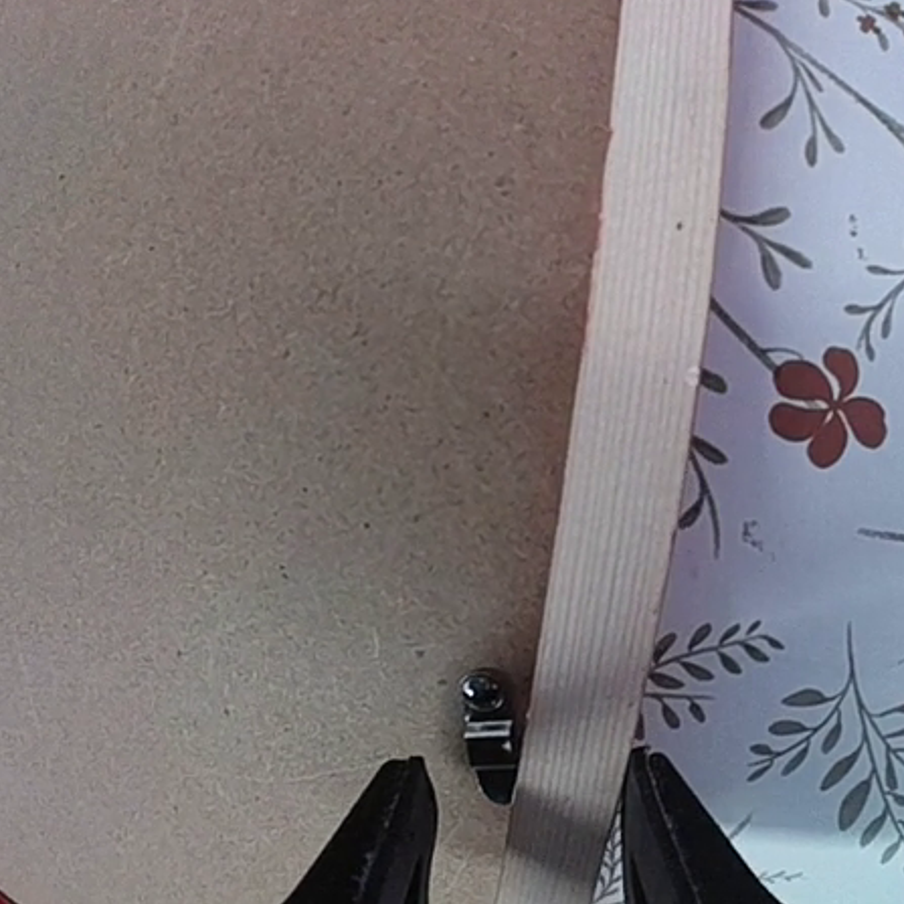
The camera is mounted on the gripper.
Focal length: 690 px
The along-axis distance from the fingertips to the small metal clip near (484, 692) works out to 21 mm.
